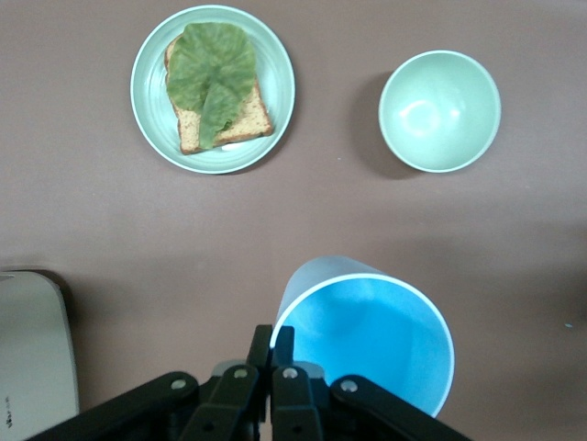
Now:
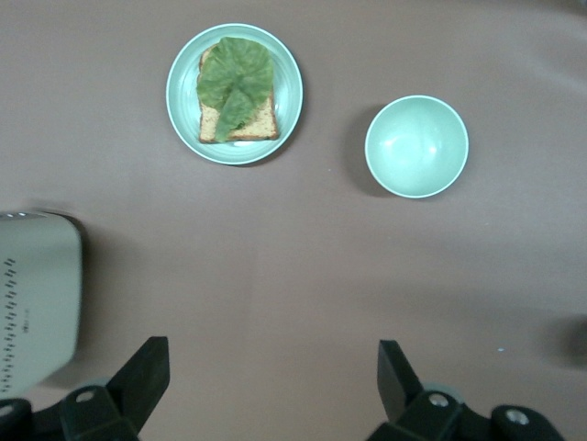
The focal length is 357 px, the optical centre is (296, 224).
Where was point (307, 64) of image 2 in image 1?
[291, 41]
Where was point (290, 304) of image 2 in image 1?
hidden
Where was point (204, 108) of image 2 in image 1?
[181, 113]
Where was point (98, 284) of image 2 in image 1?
[93, 342]
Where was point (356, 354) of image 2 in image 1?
hidden
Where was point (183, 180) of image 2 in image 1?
[171, 202]
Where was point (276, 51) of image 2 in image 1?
[253, 32]
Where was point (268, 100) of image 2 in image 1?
[254, 90]
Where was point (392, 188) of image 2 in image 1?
[418, 165]
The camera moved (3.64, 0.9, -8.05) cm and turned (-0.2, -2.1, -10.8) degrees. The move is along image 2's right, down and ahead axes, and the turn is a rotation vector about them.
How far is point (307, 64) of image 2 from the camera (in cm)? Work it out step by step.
In image 1: (291, 41)
Lens distortion: small
With the camera's turn undone = (291, 41) rotated by (0.2, 2.1, 10.8) degrees = (339, 43)
Parallax in x = 339 − 307 = 32 px
Pixels from centre = 339 − 296 = 43 px
Depth = (focal length × move right − pixels from centre × move ahead) / parallax = (357 × 3.64 − 43 × (-8.05)) / 32 = (1299.48 − (-346.15)) / 32 = 1645.63 / 32 = 51.4 cm
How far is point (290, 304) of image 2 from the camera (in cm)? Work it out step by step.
In image 1: hidden, so can't triangulate
Depth ≈ 55.4 cm
